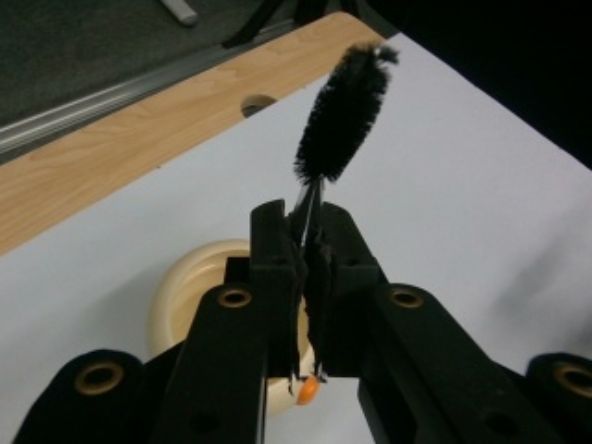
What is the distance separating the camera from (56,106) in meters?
1.097

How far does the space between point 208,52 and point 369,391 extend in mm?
1439

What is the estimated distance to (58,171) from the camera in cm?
35.6

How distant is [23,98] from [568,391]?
53.90 inches

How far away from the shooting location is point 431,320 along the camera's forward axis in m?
0.070

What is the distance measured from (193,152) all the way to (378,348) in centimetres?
33.8

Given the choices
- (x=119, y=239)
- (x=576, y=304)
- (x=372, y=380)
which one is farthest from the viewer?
(x=576, y=304)

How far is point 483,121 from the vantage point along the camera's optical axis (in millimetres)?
504

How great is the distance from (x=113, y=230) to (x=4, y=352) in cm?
11.6

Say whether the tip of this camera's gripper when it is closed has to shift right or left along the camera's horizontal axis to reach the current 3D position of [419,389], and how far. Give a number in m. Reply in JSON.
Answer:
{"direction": "right", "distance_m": 0.018}

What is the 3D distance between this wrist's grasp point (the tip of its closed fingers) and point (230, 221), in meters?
0.245

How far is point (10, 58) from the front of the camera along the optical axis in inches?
44.97

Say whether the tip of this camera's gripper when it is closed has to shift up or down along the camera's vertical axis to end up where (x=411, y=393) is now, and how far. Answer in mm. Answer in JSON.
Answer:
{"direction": "down", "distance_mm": 17}

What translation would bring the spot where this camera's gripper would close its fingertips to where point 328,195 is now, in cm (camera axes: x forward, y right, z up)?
(28.0, 3.1, 3.4)

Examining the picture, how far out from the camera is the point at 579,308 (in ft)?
1.307

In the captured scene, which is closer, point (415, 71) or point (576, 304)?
point (576, 304)

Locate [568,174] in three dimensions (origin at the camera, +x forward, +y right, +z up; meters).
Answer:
(0.491, 0.313, 0.054)

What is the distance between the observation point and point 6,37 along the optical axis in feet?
3.864

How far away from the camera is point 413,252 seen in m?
0.383

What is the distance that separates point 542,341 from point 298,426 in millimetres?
233

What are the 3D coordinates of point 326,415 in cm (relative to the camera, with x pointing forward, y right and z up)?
(29.3, 2.1, -14.0)

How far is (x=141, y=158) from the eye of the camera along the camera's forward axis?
386mm

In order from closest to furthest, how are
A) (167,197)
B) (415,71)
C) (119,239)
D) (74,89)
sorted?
(119,239), (167,197), (415,71), (74,89)

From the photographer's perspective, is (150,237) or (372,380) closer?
(372,380)

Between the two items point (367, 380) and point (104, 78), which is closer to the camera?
point (367, 380)

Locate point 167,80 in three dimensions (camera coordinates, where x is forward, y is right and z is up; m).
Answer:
(1.242, -0.410, 0.450)

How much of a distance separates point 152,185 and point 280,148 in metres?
0.132
